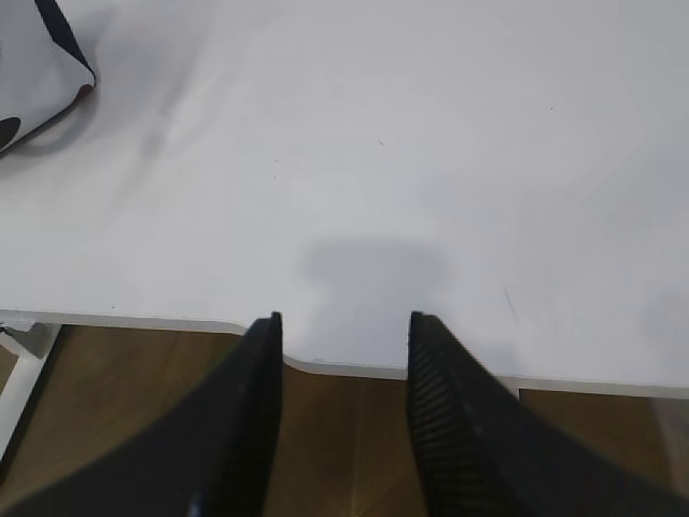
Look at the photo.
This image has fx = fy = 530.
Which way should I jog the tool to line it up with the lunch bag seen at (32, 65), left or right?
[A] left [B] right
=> [A] left
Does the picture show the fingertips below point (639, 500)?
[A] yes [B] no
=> [B] no
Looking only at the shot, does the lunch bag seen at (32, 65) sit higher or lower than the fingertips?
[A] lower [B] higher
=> [B] higher
